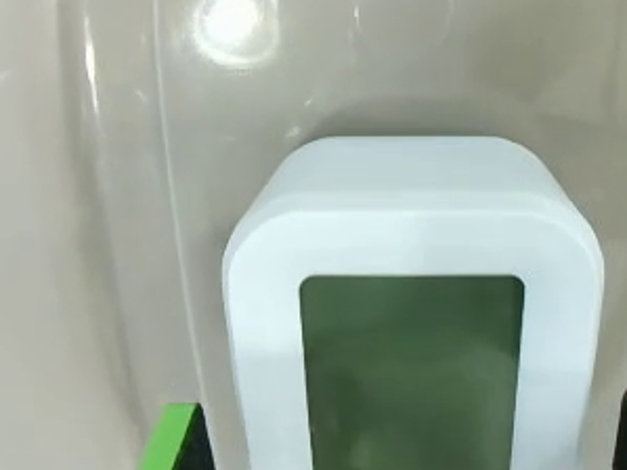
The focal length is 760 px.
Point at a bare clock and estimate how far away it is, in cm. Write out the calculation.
Position in the image: (416, 418)
Edges: (240, 398), (584, 398)
Size in pixels = 584 - 240 = 344 px
True size ≈ 6.6 cm
Depth = focal length * true size / size in pixels = 760 * 6.6 / 344 = 14.6 cm
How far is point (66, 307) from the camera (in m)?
0.19
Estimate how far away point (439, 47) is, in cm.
16.5
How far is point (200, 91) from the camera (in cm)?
16.9
